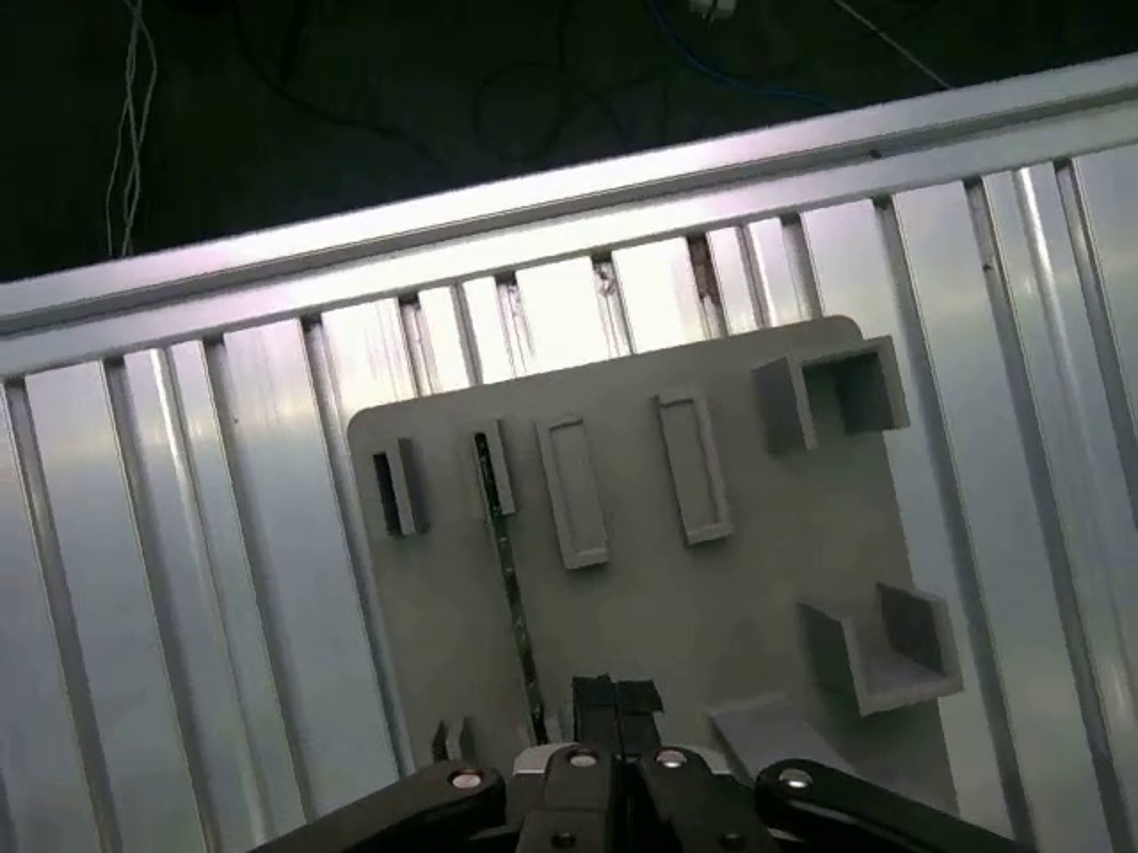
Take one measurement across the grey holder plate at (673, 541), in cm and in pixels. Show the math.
Real span ≈ 20.7 cm
Opposite edges: (384, 622), (905, 557)
Span in pixels = √((905 - 384)² + (622 - 557)²) = 525 px
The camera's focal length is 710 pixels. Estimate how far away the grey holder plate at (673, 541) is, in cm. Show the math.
Distance = focal length × real span / span in pixels = 710 × 20.7 / 525 = 28.0 cm
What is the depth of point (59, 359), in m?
0.277
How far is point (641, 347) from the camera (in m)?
0.284
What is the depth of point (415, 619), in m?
0.274
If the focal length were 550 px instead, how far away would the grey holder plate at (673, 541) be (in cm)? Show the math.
Distance = focal length × real span / span in pixels = 550 × 20.7 / 525 = 21.7 cm
